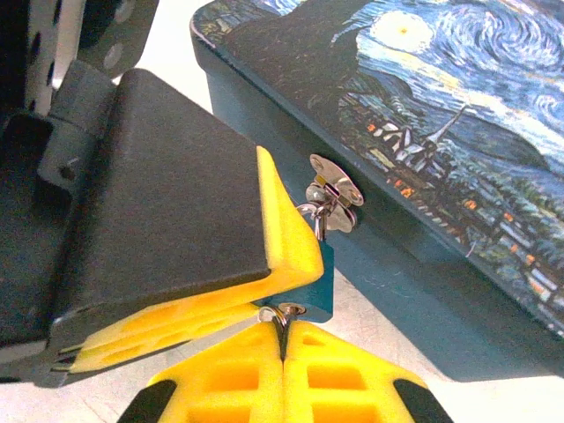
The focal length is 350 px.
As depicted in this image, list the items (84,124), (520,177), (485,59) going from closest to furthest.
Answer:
1. (84,124)
2. (520,177)
3. (485,59)

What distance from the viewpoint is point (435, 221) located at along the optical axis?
91 mm

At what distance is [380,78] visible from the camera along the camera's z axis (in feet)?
0.383

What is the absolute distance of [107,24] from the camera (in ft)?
0.334

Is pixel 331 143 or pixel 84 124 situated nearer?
pixel 84 124

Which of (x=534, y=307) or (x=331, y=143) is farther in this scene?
(x=331, y=143)

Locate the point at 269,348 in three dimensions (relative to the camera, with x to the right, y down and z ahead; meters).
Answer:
(-0.002, 0.030, 0.075)

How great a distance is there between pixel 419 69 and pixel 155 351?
120 mm

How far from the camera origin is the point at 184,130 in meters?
0.073

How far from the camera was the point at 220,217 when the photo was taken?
67 mm

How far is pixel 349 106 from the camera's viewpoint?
0.111 meters

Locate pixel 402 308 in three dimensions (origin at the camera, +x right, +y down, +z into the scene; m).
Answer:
(0.049, 0.038, 0.137)

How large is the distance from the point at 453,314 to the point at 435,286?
0.037ft

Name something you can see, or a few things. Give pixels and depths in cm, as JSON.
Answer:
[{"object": "pale key", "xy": [286, 315], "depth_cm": 9.2}, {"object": "padlock", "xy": [321, 282], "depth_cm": 9.6}]

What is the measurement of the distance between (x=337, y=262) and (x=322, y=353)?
86 millimetres

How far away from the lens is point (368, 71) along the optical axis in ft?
0.388

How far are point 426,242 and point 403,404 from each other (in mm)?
49

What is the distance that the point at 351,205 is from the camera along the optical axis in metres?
0.117
